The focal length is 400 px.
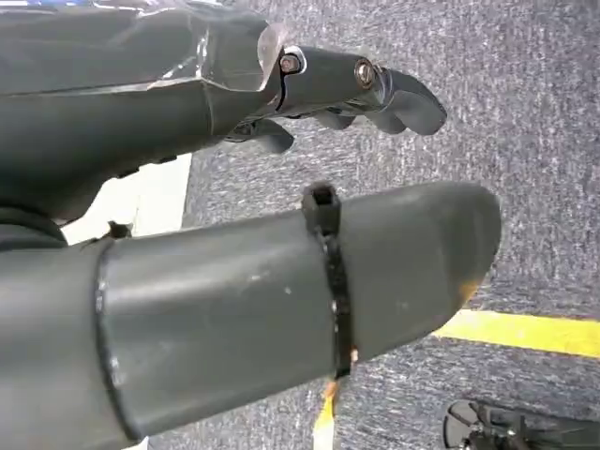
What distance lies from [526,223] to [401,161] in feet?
0.759

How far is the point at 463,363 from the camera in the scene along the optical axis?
0.549 meters

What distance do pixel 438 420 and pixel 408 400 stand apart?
0.053 meters

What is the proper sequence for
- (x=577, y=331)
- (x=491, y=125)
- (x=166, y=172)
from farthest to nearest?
1. (x=166, y=172)
2. (x=491, y=125)
3. (x=577, y=331)

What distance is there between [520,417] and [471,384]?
77 mm

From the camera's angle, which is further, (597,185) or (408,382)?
(408,382)

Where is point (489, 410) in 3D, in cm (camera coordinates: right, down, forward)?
(24.9, 24.4, 50.0)

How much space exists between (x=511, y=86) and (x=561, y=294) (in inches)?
12.09

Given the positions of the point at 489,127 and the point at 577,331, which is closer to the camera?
the point at 577,331

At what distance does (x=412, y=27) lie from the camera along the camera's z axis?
0.701 m

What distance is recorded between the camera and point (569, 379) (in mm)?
455

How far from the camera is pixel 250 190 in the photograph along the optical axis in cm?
93.8

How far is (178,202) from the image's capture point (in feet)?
3.683

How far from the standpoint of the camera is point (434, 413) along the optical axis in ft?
1.857

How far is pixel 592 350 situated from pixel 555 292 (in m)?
0.077

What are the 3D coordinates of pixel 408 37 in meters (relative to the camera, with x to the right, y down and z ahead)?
(0.195, -0.339, 0.706)

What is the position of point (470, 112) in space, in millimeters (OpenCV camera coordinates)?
(265, -175, 602)

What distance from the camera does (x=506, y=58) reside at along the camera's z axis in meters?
0.575

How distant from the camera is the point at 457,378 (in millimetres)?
551

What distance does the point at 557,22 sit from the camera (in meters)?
0.532

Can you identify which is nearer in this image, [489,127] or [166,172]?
[489,127]

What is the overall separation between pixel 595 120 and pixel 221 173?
792 mm

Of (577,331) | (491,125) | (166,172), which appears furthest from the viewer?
(166,172)
